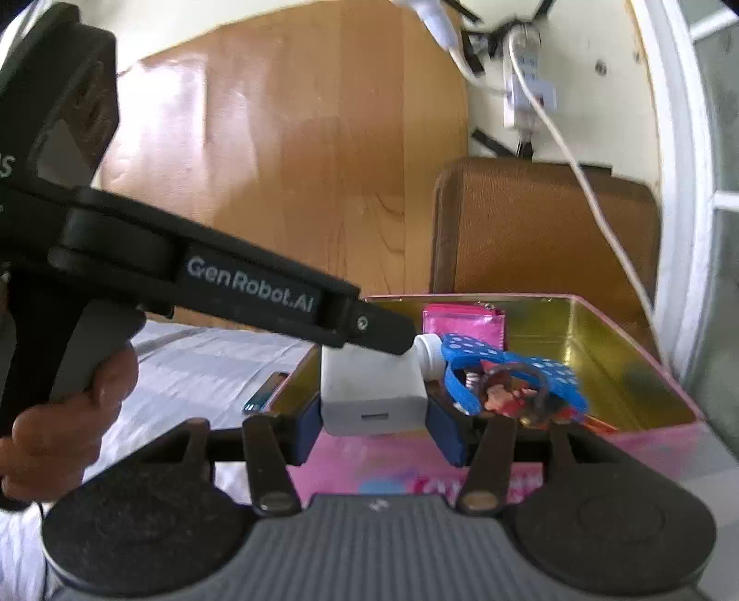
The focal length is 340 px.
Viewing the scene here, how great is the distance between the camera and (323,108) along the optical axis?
16.32 inches

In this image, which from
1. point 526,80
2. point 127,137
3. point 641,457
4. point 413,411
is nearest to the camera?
point 413,411

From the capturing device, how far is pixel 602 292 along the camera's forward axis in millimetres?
434

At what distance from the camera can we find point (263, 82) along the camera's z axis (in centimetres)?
41.1

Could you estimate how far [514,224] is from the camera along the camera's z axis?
0.42 metres

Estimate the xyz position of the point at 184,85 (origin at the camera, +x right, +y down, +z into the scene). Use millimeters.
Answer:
(-343, -409, 425)

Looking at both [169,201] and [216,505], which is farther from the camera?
[169,201]

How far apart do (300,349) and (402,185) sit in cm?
27.2

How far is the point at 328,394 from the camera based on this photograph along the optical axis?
11.8cm

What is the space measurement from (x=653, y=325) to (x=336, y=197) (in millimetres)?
523

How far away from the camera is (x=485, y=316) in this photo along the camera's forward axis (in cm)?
36.6

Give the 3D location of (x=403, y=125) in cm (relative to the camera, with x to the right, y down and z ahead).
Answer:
(3.4, -25.9, 40.9)

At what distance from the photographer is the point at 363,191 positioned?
456 mm

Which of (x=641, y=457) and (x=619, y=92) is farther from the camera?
(x=619, y=92)

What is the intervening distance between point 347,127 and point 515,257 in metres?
0.29

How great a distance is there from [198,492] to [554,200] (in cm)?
48.3

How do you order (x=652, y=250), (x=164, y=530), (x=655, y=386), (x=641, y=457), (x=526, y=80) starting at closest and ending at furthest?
(x=164, y=530) < (x=641, y=457) < (x=655, y=386) < (x=526, y=80) < (x=652, y=250)

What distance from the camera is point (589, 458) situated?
0.223 feet

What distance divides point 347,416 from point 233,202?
0.48 meters

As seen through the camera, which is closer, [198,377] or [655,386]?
[655,386]

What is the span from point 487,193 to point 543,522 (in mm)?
436

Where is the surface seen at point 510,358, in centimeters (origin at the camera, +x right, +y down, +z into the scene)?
(12.8, 3.9, 31.7)

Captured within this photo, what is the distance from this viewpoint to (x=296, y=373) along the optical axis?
0.856 ft
